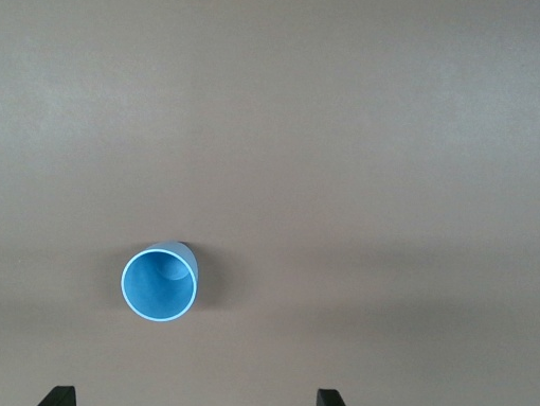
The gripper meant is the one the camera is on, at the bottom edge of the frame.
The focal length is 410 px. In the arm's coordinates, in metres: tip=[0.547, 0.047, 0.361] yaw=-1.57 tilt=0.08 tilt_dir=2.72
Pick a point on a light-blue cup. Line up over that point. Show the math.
Light-blue cup: pixel (159, 279)
Spot straight below the gripper: (224, 243)
Offset right in the picture ≈ -0.083 m
Offset up in the picture ≈ -0.044 m
Picture right, in the arm's axes = (cos(yaw), sin(yaw)) = (cos(-1.57), sin(-1.57)) = (0.001, -1.000)
Picture up, in the arm's axes = (-sin(yaw), cos(yaw)) = (1.000, 0.001)
Move = offset right * picture right + offset up * picture up = -0.083 * (0.001, -1.000) + (-0.044) * (1.000, 0.001) = (-0.044, 0.083) m
Target = tip + move = (0.547, 0.047) + (-0.044, 0.083) = (0.503, 0.130) m
Distance to move = sqrt((-0.044)^2 + 0.083^2) = 0.094 m
Lined up already (within 0.02 m)? 0.094 >= 0.02, so no
